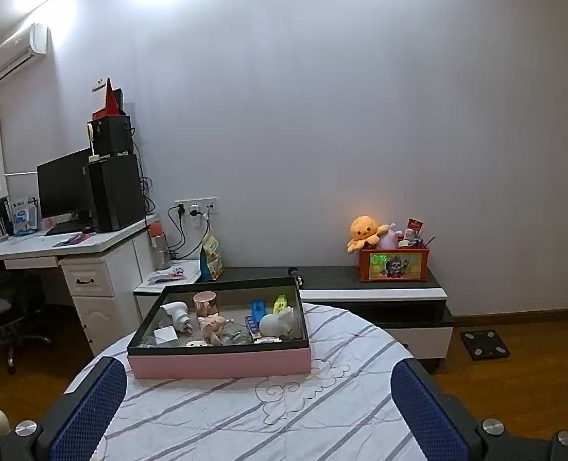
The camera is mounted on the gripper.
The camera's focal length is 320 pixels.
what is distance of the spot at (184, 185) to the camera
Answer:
5.4 ft
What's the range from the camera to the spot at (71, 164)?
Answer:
5.0 ft
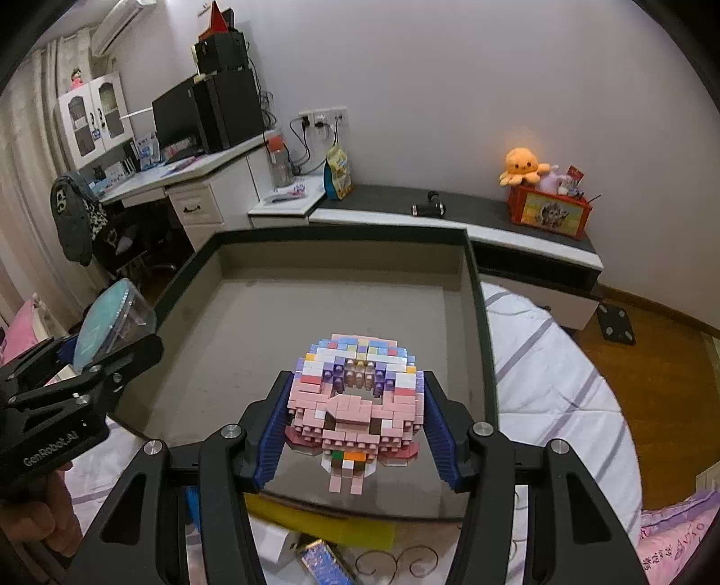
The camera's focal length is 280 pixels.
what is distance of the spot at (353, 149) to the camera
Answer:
3.7 ft
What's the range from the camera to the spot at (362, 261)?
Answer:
0.9 ft
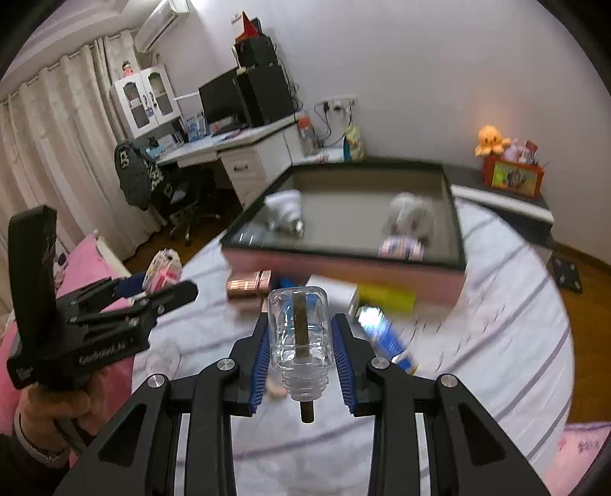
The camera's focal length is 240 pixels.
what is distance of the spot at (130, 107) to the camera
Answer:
4.6 ft
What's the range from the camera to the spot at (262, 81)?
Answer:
3.3 ft
